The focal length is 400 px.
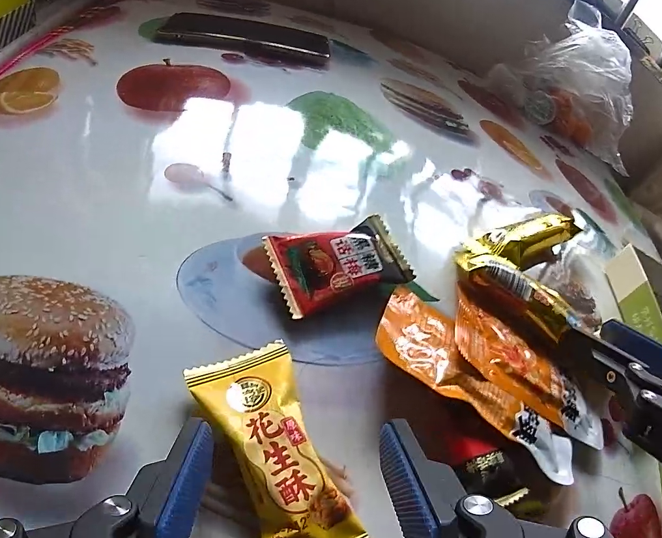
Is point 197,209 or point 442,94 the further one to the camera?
point 442,94

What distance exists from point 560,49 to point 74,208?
566 millimetres

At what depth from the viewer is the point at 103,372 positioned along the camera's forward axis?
126 millimetres

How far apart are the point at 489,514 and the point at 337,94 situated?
0.314m

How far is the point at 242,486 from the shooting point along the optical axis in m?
0.119

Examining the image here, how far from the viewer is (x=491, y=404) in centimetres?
15.6

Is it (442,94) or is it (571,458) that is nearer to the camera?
(571,458)

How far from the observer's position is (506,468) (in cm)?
14.0

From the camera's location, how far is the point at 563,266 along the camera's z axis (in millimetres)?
275

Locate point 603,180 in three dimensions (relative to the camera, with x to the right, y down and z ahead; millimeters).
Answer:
(388, -140, 468)

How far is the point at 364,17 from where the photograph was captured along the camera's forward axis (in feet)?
1.668

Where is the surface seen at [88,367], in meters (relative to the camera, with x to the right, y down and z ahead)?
(-0.089, 0.034, 0.125)

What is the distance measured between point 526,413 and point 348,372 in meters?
0.087

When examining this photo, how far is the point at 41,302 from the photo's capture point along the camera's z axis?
0.432 ft

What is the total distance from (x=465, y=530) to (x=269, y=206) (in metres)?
0.173

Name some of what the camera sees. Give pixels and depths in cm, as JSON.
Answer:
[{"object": "yellow peanut-candy packet", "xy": [281, 462], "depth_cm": 11.2}]

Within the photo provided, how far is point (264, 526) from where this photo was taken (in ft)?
0.343

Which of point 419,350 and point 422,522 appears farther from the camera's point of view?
point 419,350
